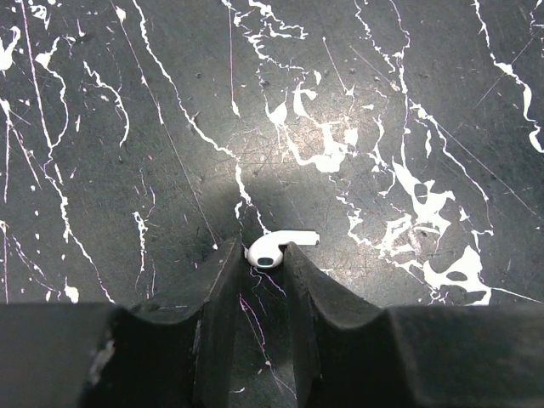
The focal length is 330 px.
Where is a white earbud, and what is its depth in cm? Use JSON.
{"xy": [265, 255], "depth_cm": 15.0}
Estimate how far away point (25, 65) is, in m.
0.146
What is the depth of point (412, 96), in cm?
15.0
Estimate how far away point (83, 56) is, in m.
0.146
